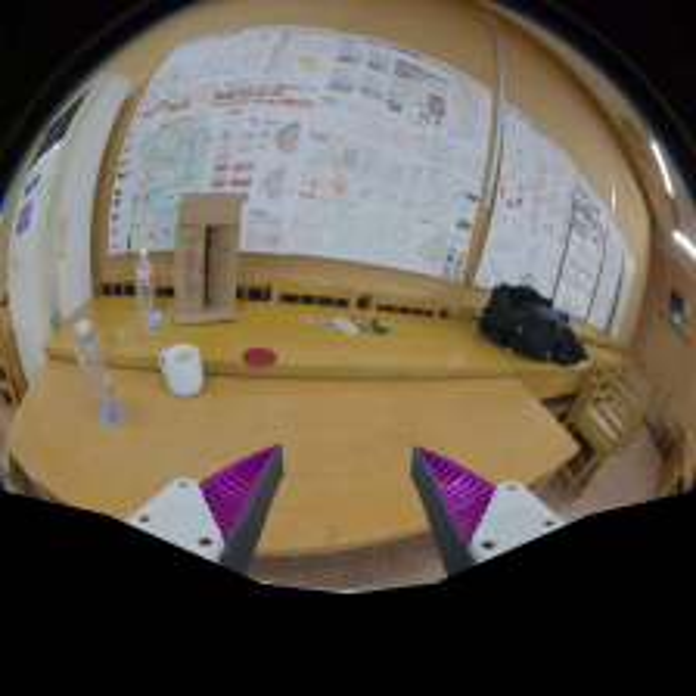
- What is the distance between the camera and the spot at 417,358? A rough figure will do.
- 85cm
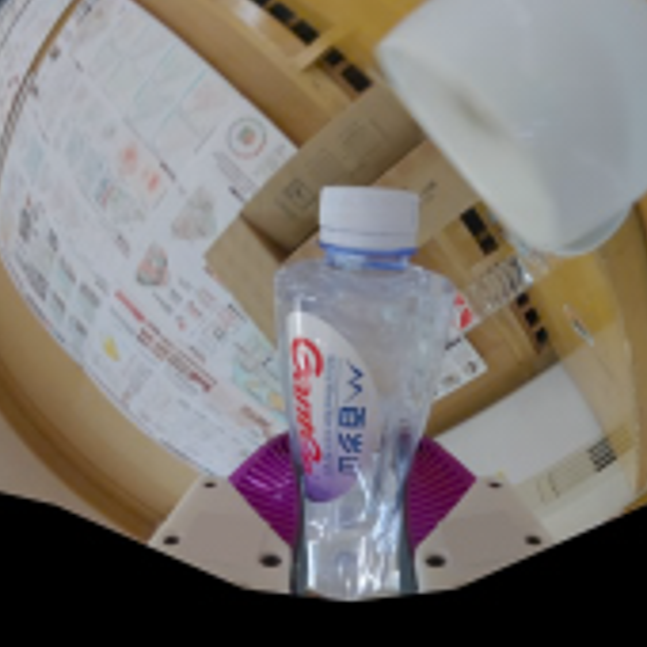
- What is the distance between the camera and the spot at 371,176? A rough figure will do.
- 45cm
